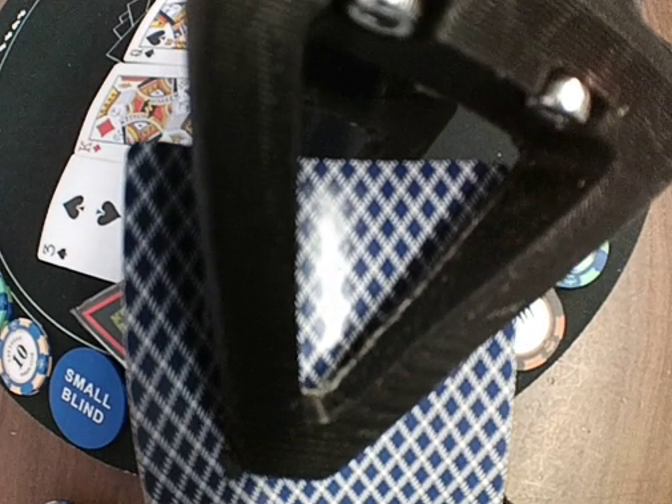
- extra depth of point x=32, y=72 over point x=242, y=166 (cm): 21
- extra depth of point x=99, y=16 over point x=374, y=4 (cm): 21
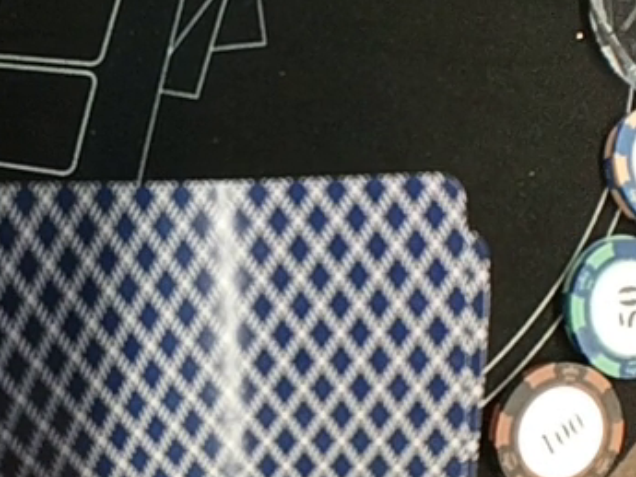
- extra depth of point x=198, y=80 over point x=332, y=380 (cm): 11
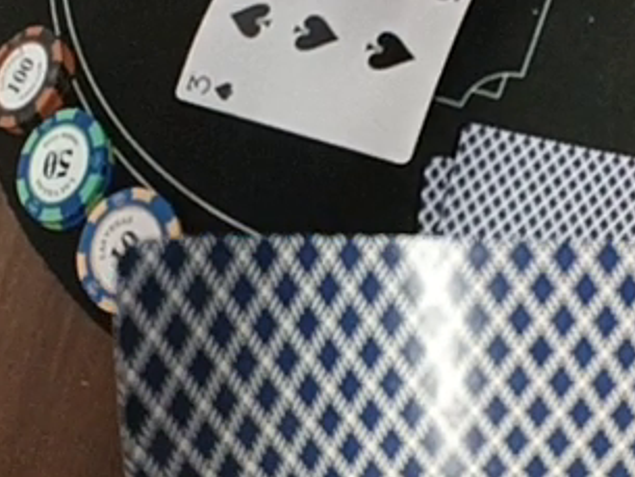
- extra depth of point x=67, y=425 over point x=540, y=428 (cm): 17
